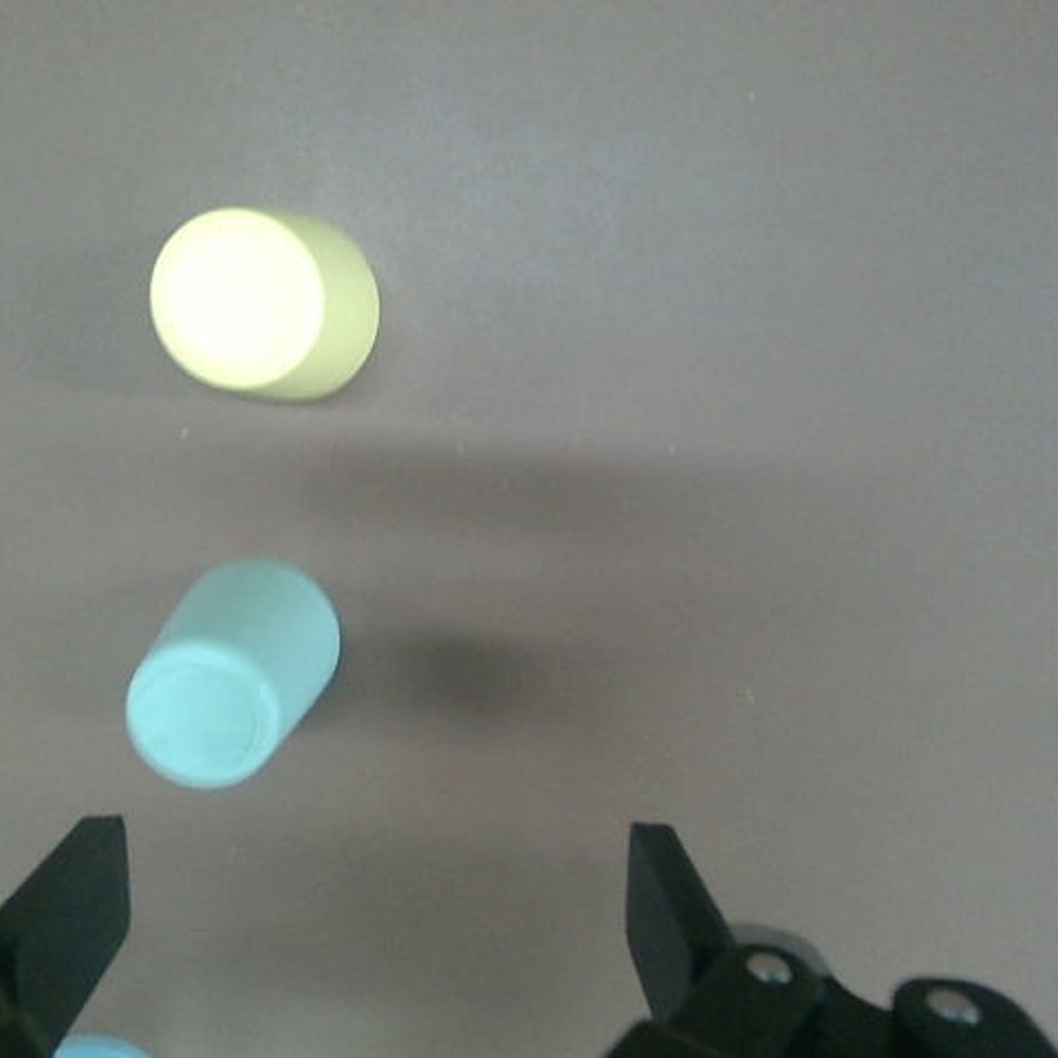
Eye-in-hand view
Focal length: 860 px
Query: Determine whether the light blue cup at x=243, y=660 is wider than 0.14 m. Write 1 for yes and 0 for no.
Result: 0
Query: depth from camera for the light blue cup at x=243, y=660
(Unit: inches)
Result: Roughly 11.8 in.
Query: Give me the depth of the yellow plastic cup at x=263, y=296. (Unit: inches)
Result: Roughly 10.8 in.
